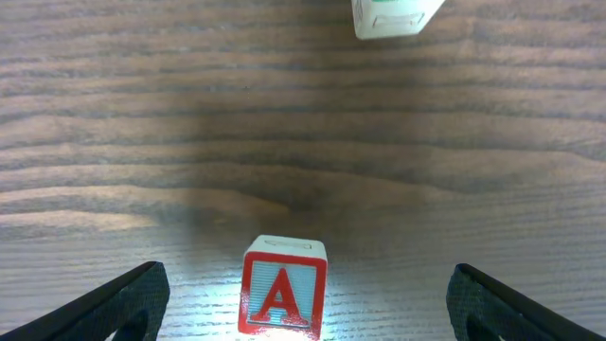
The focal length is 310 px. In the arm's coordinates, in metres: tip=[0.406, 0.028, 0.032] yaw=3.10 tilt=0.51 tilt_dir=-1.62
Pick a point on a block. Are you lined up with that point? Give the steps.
Block: at (285, 260)
Going straight down, the gripper lands at: (302, 268)
Gap right in the picture ≈ -0.005 m
Gap up in the picture ≈ 0.003 m
Picture right, in the arm's axes = (cos(yaw), sin(yaw)) = (cos(3.10), sin(3.10)) = (-0.999, 0.042)
Picture up, in the arm's axes = (-sin(yaw), cos(yaw)) = (-0.042, -0.999)
Move = gap right × picture right + gap up × picture up = -0.005 × (-0.999, 0.042) + 0.003 × (-0.042, -0.999) = (0.005, -0.003) m
New position = tip + move = (0.406, 0.028) + (0.005, -0.003) = (0.411, 0.025) m
Distance to move = √(0.005² + (-0.003)²) = 0.006 m
Lined up (within 0.02 m)? 0.006 < 0.02, so yes
